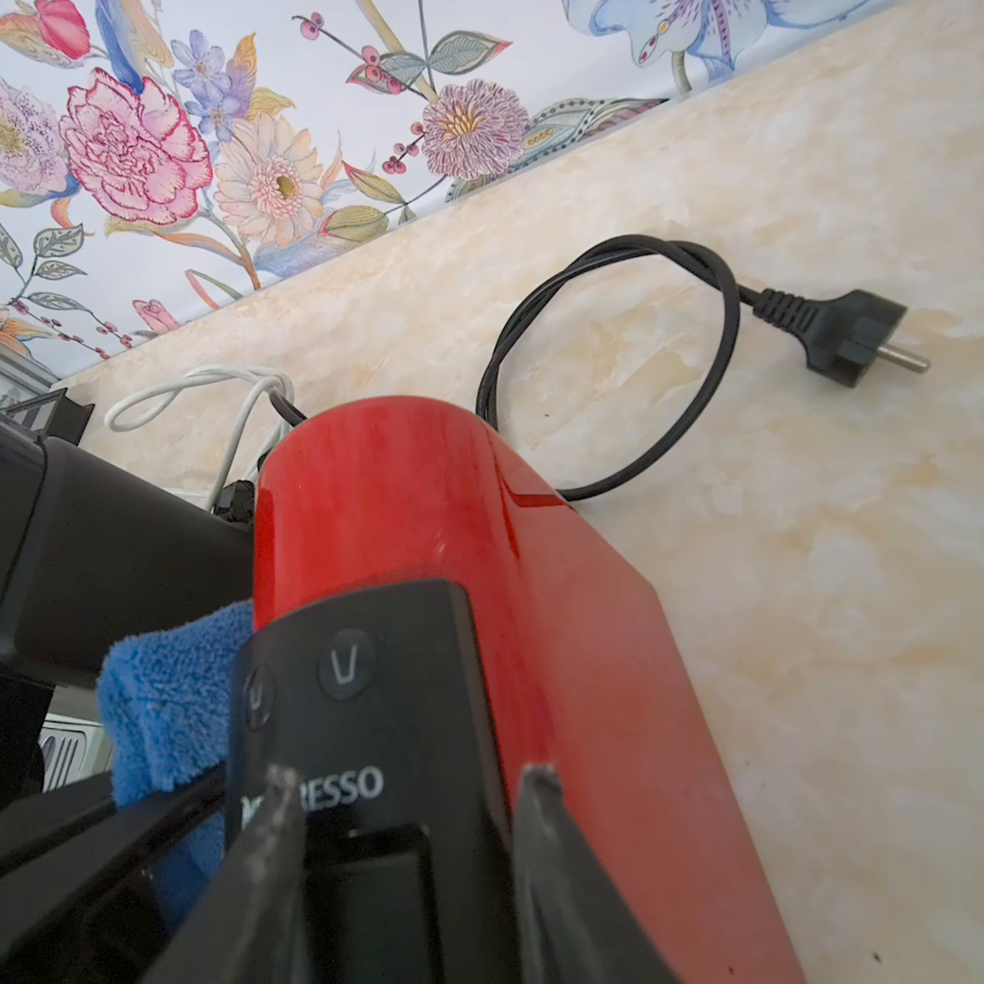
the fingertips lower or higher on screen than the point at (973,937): higher
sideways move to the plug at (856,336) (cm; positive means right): 19
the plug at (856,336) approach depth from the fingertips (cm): 19
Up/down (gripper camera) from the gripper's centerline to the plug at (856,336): up
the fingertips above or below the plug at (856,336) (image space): below
